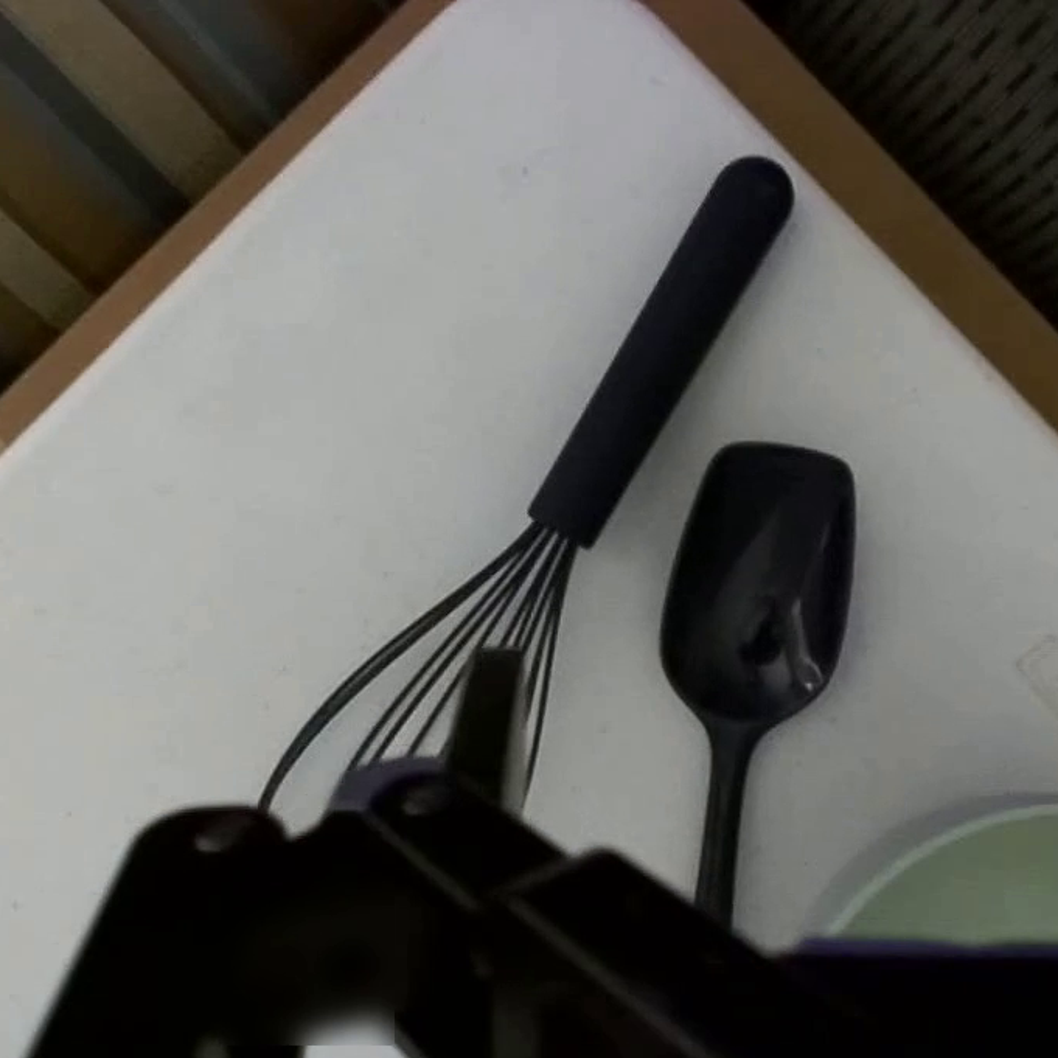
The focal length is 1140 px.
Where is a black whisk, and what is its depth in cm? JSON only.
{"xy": [502, 611], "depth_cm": 33.9}
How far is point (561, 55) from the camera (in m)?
0.33
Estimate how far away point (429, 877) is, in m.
0.10
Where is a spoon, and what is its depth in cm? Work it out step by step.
Position in the image: (751, 634)
Edges: (666, 668), (816, 695)
Size in the image = √((816 − 666)² + (695 − 668)²) = 152 px
Actual size ≈ 4.3 cm
Distance from the camera = focal length × actual size ÷ size in the image = 1140 × 4.3 ÷ 152 = 32.2 cm
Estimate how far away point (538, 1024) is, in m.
0.09
